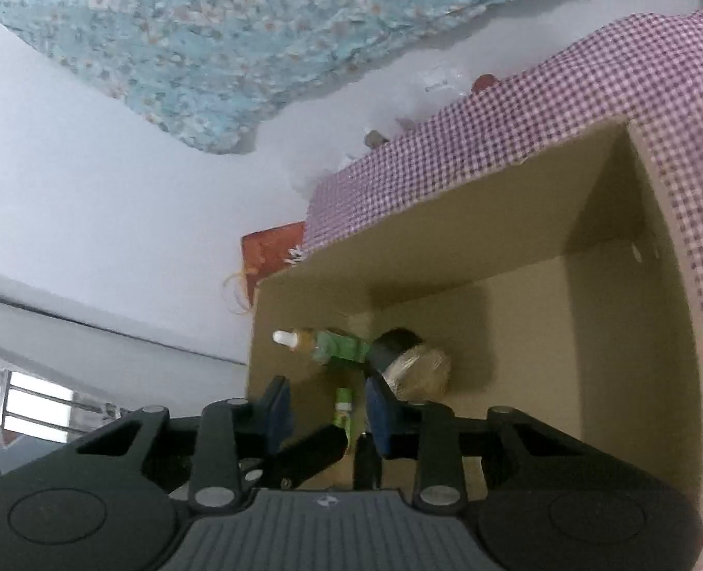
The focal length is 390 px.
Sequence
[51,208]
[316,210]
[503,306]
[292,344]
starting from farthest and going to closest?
[51,208] > [316,210] > [292,344] > [503,306]

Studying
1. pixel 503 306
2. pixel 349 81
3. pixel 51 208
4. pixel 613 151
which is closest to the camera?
pixel 613 151

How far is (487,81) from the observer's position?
0.71 metres

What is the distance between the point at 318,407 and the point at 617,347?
254 millimetres

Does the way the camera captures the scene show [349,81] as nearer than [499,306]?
No

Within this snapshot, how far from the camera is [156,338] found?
0.88 m

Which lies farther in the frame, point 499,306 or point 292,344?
point 292,344

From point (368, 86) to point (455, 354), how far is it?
0.77 meters

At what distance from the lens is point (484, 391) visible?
0.842ft

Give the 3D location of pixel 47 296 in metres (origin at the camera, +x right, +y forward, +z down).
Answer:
(-0.659, 0.647, 0.021)

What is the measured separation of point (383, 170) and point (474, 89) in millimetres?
486

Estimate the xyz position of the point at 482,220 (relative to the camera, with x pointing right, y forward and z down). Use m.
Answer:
(0.077, 0.214, -0.038)

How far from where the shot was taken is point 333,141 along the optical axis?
1.02 m

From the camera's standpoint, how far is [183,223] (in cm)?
88.2

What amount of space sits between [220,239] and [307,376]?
705 millimetres

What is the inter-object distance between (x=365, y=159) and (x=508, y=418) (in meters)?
0.41

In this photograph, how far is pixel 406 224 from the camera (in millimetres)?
229

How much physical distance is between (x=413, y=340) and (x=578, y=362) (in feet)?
0.39

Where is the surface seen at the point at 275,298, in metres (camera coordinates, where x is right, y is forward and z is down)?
(-0.066, 0.332, 0.011)

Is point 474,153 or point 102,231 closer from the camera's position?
point 474,153

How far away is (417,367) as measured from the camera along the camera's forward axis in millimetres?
257

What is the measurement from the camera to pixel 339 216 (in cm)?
45.8

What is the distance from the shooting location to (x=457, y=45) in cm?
69.9
